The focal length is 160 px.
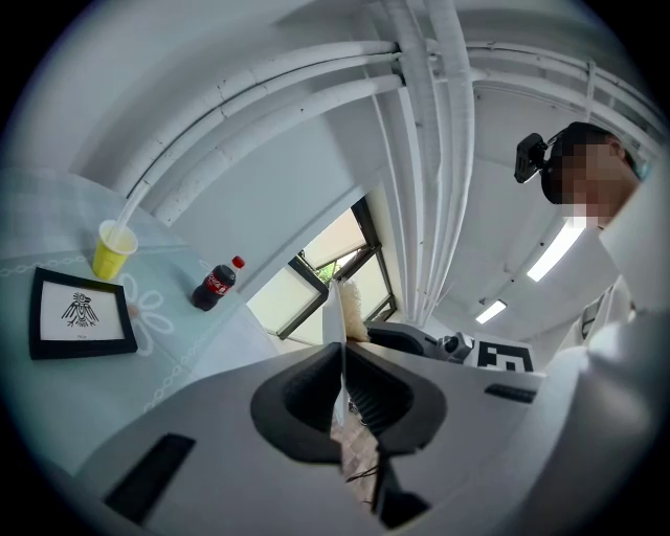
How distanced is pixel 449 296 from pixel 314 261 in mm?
4045

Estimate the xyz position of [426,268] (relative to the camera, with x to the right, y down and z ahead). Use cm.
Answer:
(114.8, 1.4, 187.9)

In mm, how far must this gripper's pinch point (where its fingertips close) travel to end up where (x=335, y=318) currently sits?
21

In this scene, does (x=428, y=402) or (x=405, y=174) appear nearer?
(x=428, y=402)

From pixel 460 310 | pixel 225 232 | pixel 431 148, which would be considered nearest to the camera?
pixel 225 232

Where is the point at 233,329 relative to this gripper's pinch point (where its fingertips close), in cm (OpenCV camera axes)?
(-28.5, 11.3, 25.8)

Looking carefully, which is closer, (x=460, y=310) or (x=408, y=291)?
(x=408, y=291)

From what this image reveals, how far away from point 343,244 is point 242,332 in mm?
1577

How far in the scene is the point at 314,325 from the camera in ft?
6.90

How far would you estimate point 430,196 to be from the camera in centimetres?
104.0

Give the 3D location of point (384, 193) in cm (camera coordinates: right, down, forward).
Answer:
(38.2, -59.7, 117.7)

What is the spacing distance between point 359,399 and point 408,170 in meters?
1.39

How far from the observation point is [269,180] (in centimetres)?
67.0

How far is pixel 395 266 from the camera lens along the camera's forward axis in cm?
210.0

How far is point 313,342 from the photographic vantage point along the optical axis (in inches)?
92.95

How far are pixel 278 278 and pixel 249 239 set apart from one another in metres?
0.69

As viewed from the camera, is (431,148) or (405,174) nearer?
(431,148)

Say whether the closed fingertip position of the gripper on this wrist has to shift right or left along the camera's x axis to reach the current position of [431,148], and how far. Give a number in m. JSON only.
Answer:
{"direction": "right", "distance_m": 0.562}

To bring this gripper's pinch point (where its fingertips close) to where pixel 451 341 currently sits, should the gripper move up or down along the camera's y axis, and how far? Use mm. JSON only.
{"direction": "down", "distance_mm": 25}

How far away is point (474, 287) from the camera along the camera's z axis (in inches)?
108.67

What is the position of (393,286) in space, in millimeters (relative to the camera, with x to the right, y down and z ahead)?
(1040, 351, 2843)

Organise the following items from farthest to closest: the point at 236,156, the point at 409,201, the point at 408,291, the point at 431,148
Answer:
the point at 408,291, the point at 409,201, the point at 431,148, the point at 236,156

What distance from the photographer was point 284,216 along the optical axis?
0.82m

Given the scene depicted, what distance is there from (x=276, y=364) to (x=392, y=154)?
1348mm

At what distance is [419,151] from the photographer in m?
0.81

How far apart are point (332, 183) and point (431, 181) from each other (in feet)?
2.28

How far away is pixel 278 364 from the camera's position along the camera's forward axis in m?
0.07
